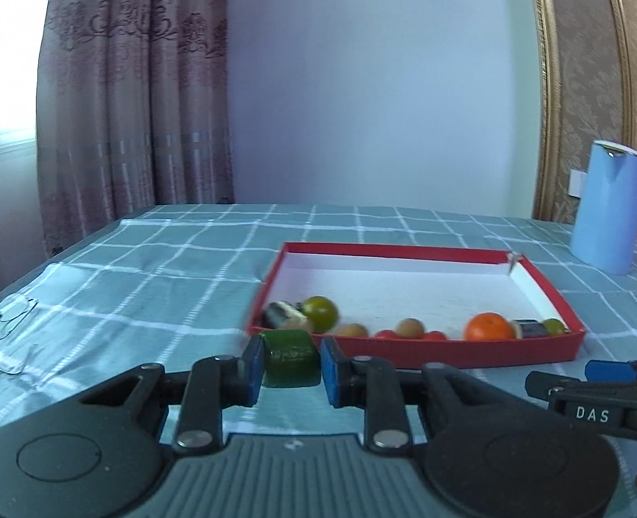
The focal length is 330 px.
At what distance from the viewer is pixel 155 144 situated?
3.162 feet

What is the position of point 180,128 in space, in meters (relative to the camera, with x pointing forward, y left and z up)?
(1.015, 0.465, 0.451)

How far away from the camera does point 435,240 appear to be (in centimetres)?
54.3

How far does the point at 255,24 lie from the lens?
111.2 cm

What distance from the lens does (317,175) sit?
1284 millimetres

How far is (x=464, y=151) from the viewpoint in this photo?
1073 millimetres

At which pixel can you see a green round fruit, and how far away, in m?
[320,312], 0.286 m

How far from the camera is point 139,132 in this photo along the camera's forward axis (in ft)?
2.772

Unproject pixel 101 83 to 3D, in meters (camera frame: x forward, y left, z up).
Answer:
(0.698, 0.598, 0.500)

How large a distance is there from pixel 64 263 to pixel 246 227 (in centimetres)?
32.0

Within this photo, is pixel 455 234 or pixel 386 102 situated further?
pixel 386 102

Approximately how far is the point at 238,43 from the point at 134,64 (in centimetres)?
57.9

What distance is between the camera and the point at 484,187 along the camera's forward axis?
1091 millimetres

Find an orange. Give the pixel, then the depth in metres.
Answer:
(488,328), 0.255 metres

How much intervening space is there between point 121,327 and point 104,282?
4.79 inches

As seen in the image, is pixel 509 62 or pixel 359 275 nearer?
pixel 359 275

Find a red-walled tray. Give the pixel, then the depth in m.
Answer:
[415, 355], 0.246 m

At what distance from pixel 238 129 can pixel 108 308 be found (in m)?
1.167

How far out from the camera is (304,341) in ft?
0.457

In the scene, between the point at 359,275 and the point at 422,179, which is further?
the point at 422,179
